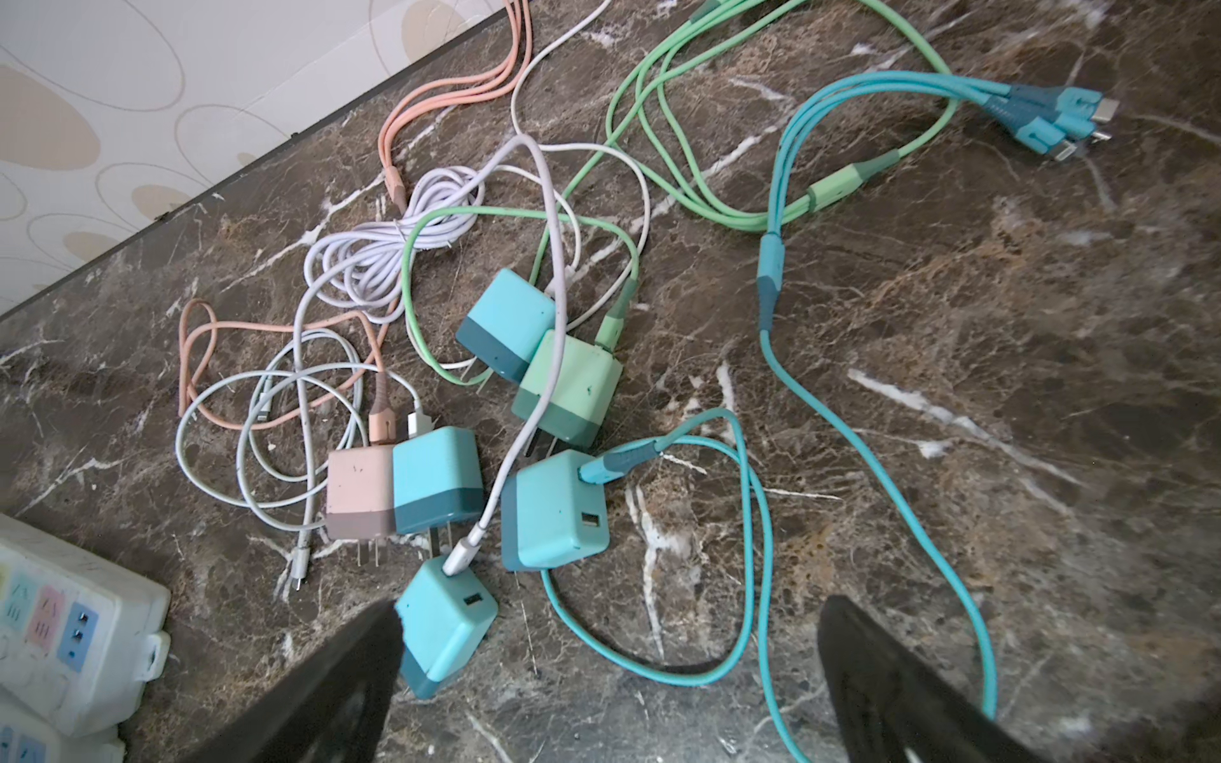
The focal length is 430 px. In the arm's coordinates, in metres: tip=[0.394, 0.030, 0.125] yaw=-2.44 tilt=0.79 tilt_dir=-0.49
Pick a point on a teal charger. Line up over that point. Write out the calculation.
Teal charger: at (449, 624)
Where the gripper would land: (690, 555)
Gap right in the image ≈ -0.108 m
Gap up in the image ≈ -0.028 m
Image right, in the arm's axes = (cos(yaw), sin(yaw)) = (cos(-2.44), sin(-2.44)) = (-0.764, -0.645)
Image up, in the arm's axes = (-sin(yaw), cos(yaw)) = (0.645, -0.764)
Move = gap right * image right + gap up * image up = -0.108 * (-0.764, -0.645) + (-0.028) * (0.645, -0.764) = (0.064, 0.091) m
Target = tip + move = (0.394, 0.030) + (0.064, 0.091) = (0.458, 0.121) m
Length of the move = sqrt(0.064^2 + 0.091^2) = 0.111 m
Lined up before moving (within 0.02 m)? 0.111 >= 0.02, so no
